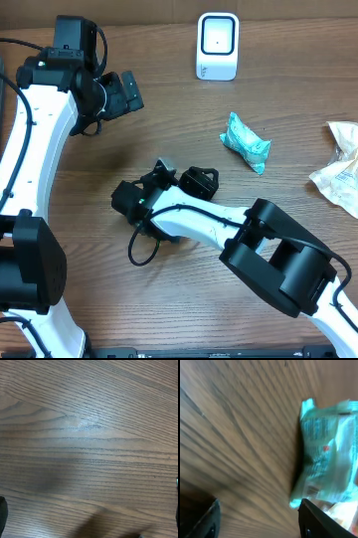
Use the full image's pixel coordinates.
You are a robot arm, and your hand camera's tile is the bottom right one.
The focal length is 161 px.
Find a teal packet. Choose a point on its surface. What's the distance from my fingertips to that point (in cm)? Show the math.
Where the fingertips would meet: pixel (257, 507), depth ≈ 9.5 cm
Teal packet: pixel (333, 449), depth ≈ 15.4 cm
Ahead = object depth - fingertip depth = 15.4 - 9.5 = 5.9 cm
Right of the fingertips ≈ 7.3 cm
Down from the fingertips ≈ -3.4 cm
Distance = √(ahead² + right² + down²) = √(5.9² + 7.3² + (-3.4)²) = 10.0 cm
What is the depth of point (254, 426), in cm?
11.8
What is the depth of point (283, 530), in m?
0.215
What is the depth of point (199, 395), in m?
0.077
